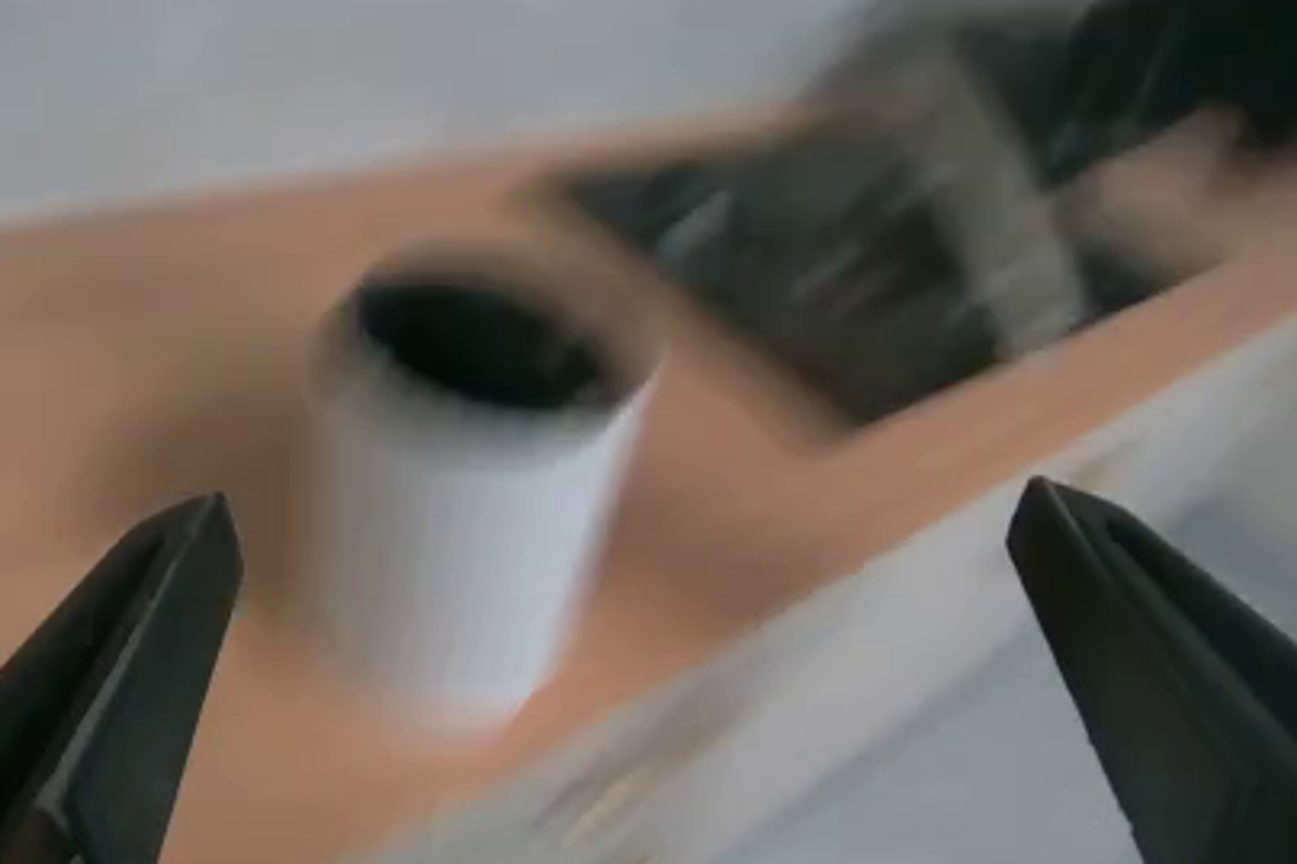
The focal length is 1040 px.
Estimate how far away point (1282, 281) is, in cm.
126.0
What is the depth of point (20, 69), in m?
0.742
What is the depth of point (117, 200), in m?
0.847
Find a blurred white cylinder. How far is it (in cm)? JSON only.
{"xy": [463, 489], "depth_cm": 42.7}
